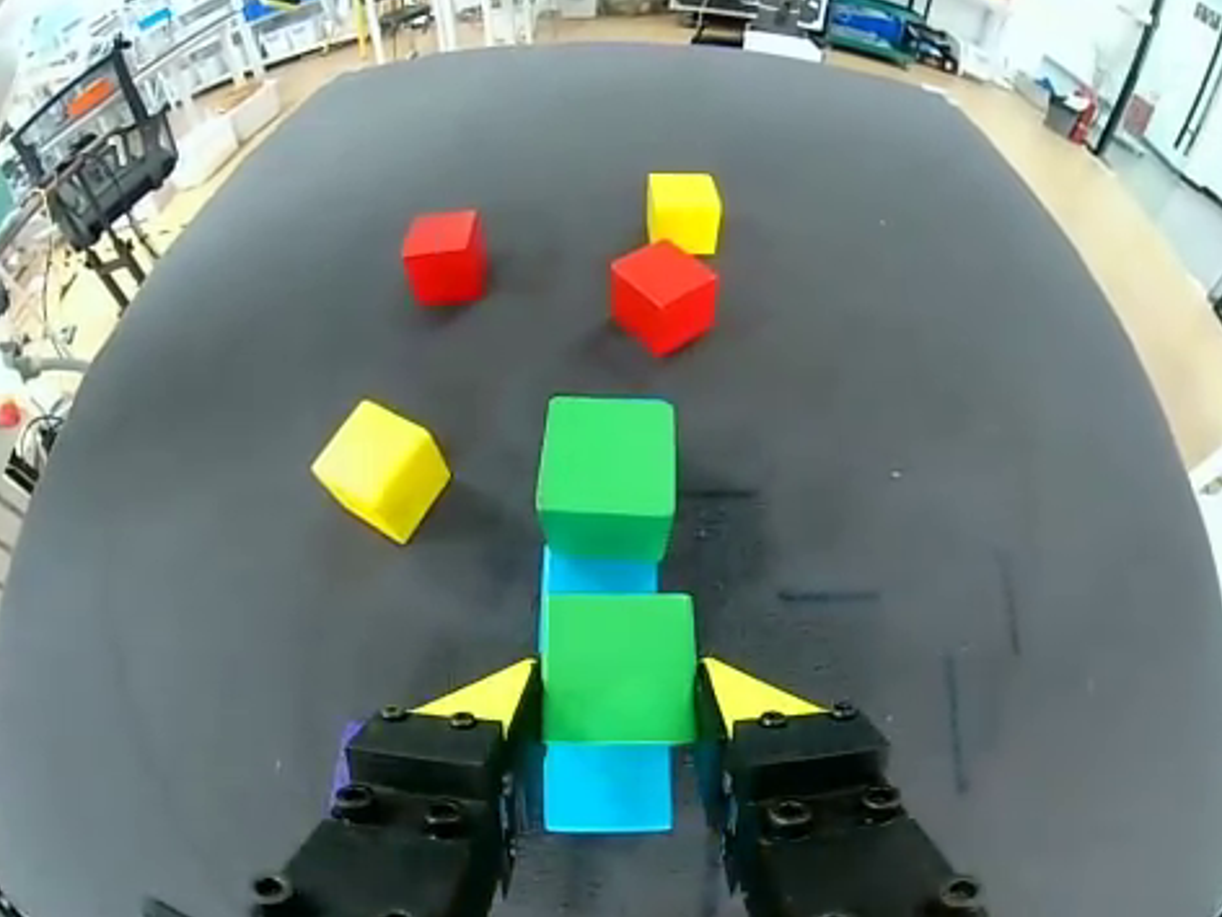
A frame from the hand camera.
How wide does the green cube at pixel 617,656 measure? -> 2.8 centimetres
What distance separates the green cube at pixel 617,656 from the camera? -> 9.8 centimetres
